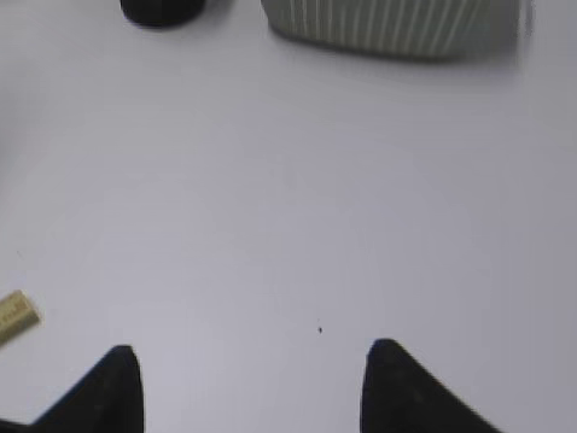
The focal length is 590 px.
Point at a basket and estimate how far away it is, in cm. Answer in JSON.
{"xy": [390, 24], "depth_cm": 43.9}
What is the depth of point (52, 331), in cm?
36.3
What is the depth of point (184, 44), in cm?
48.8
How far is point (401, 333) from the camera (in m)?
0.35
